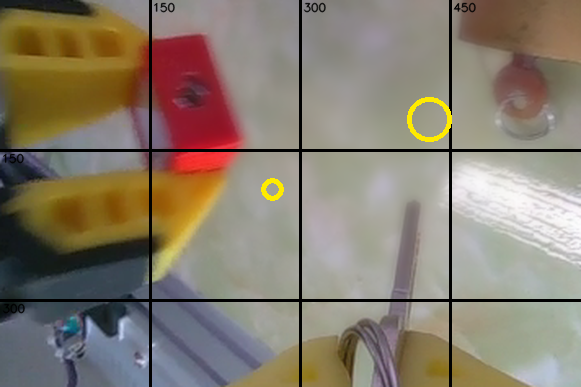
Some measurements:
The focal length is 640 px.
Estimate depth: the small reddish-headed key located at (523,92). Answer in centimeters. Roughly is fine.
19 cm
